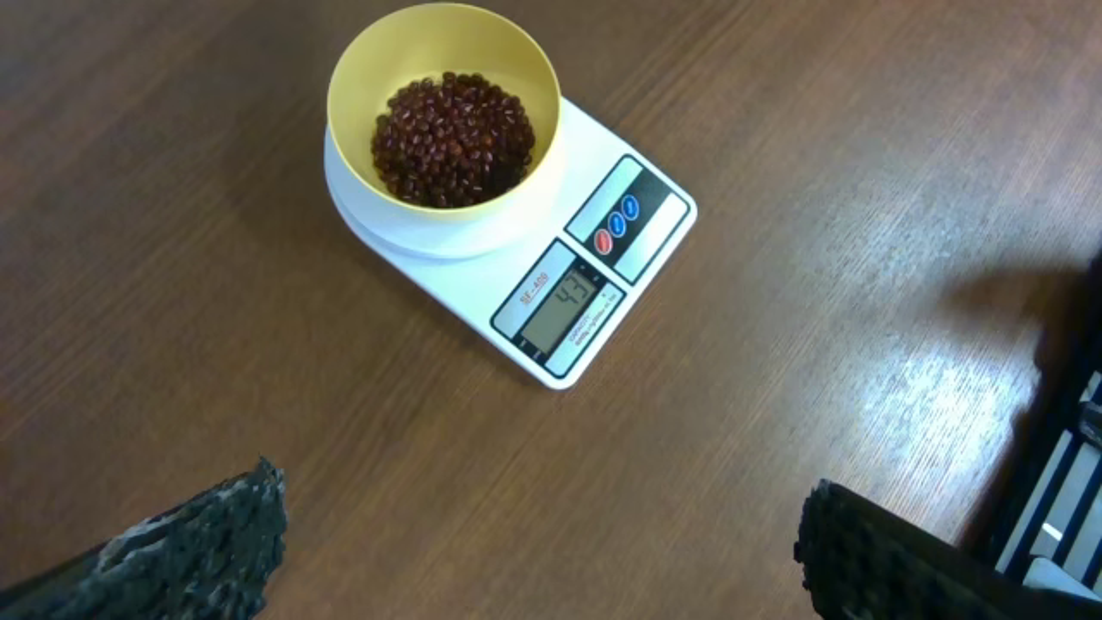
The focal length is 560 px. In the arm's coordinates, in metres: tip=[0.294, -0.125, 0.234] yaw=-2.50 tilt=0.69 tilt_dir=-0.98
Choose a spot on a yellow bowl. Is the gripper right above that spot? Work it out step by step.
Yellow bowl: at (431, 40)
Spot straight below the gripper: (531, 463)
Error right in the image ~ -0.061 m
Error up in the image ~ 0.233 m
Image right, in the arm's axes = (cos(yaw), sin(yaw)) = (cos(-2.50), sin(-2.50)) = (-0.801, -0.598)
Image up, in the arm's axes = (-sin(yaw), cos(yaw)) = (0.598, -0.801)
Move = error right * image right + error up * image up = -0.061 * (-0.801, -0.598) + 0.233 * (0.598, -0.801) = (0.188, -0.150) m
Target = tip + move = (0.294, -0.125) + (0.188, -0.150) = (0.482, -0.275) m
Distance to move = sqrt(0.188**2 + (-0.150)**2) = 0.241 m
Lined up (within 0.02 m)? 0.241 >= 0.02, so no
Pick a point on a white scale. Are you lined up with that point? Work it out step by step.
White scale: at (541, 276)
Spot straight below the gripper: (531, 463)
Error right in the image ~ 0.004 m
Error up in the image ~ 0.109 m
Image right, in the arm's axes = (cos(yaw), sin(yaw)) = (cos(-2.50), sin(-2.50)) = (-0.801, -0.598)
Image up, in the arm's axes = (-sin(yaw), cos(yaw)) = (0.598, -0.801)
Move = error right * image right + error up * image up = 0.004 * (-0.801, -0.598) + 0.109 * (0.598, -0.801) = (0.062, -0.090) m
Target = tip + move = (0.294, -0.125) + (0.062, -0.090) = (0.356, -0.215) m
Distance to move = sqrt(0.062**2 + (-0.090)**2) = 0.109 m
Lined up (within 0.02 m)? 0.109 >= 0.02, so no
